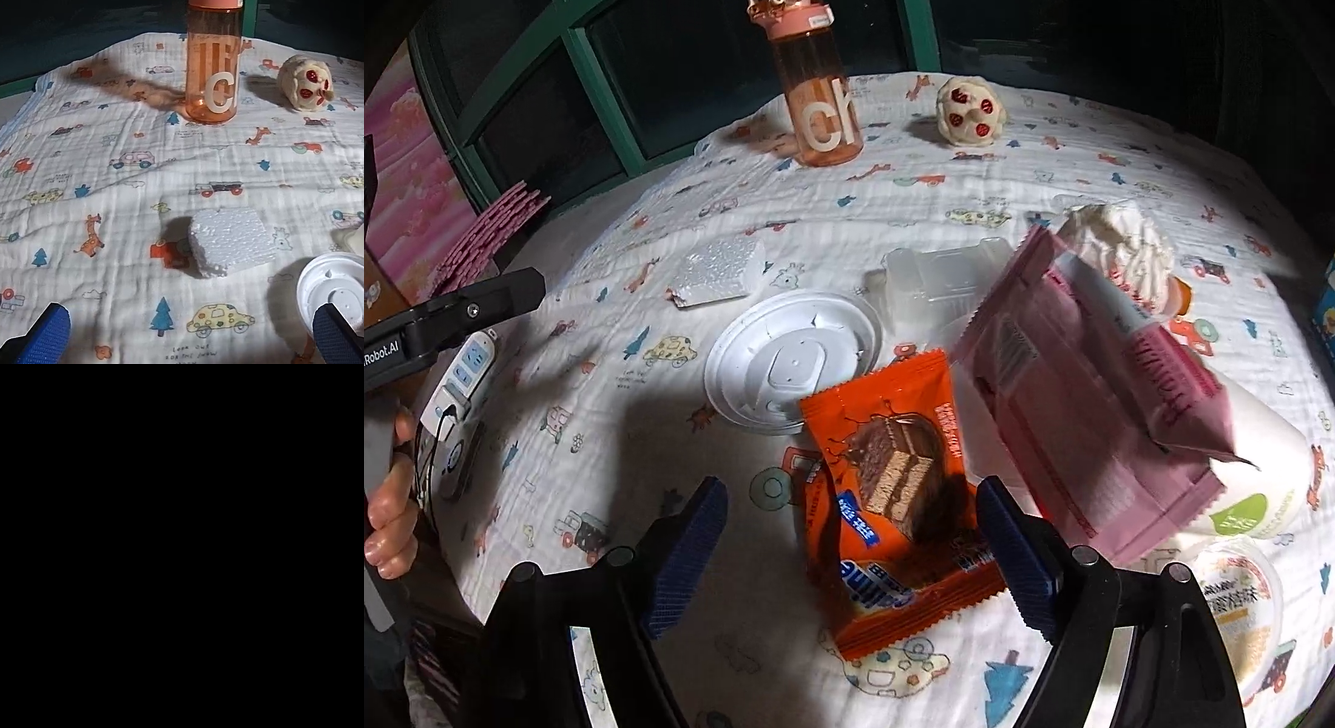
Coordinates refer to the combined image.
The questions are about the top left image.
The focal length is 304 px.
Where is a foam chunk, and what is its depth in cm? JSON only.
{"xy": [230, 240], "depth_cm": 24.1}
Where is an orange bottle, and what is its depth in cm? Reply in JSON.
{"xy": [212, 46], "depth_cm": 32.2}
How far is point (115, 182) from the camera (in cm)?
32.3
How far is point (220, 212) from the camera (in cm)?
26.4
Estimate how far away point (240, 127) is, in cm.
40.0
